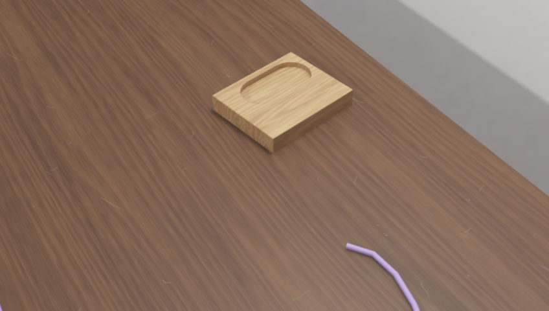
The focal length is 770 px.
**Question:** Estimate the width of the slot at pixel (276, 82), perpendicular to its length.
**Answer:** 3.6 cm

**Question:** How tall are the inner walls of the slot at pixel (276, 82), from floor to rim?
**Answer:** 0.5 cm

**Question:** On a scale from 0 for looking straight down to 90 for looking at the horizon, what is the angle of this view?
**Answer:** 47°

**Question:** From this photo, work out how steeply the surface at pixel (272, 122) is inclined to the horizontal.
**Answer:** 0°

